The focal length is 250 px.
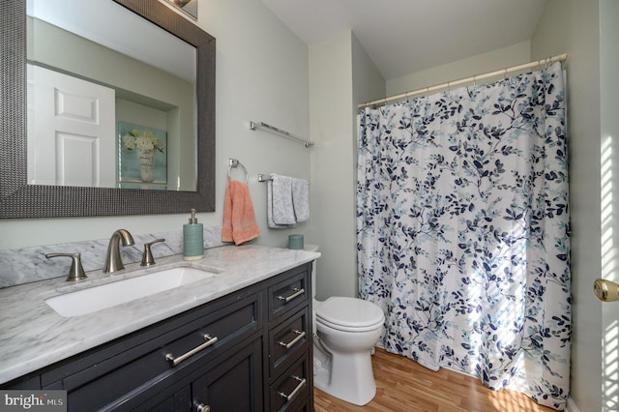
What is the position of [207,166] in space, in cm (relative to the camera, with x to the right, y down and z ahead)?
(-52, -20, 127)

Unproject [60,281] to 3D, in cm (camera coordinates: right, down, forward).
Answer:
(-77, 23, 77)

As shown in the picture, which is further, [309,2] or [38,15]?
[309,2]

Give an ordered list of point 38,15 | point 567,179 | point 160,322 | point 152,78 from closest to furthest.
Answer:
point 160,322
point 38,15
point 152,78
point 567,179

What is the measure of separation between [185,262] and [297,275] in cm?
45

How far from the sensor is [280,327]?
94cm

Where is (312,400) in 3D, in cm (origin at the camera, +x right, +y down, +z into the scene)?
(2, 91, 117)

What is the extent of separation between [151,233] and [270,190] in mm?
734

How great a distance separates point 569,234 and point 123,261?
213 centimetres

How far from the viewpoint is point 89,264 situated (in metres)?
0.87

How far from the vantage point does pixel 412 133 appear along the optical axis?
5.84 ft

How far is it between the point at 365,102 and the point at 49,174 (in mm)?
2076

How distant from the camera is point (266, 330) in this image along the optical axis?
870mm

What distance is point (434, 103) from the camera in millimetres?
1702

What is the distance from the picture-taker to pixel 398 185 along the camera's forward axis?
182cm

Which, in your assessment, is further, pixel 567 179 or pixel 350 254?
pixel 350 254

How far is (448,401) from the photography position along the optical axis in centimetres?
140

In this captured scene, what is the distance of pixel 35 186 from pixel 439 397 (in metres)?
2.07

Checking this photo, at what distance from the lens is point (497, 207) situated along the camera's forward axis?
5.00ft

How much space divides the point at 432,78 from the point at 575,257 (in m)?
1.98

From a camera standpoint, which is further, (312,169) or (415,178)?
(312,169)

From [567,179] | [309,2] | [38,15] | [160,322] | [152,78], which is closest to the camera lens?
[160,322]

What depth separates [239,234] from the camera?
4.39ft
